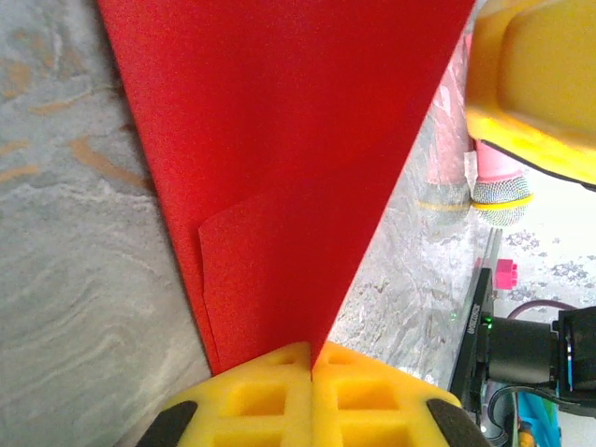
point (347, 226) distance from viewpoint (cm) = 8.7
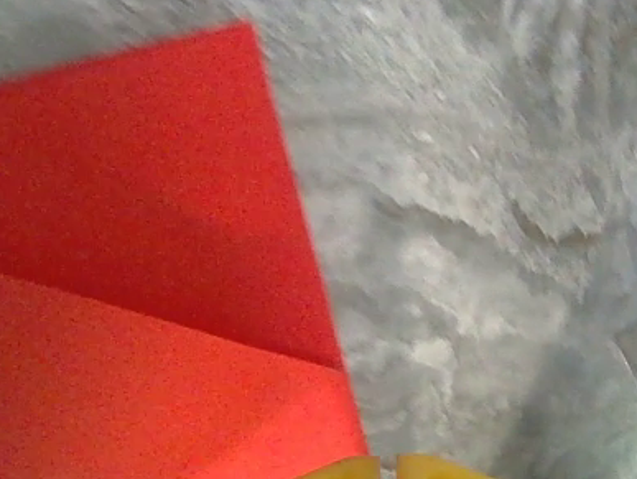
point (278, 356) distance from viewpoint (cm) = 11.6
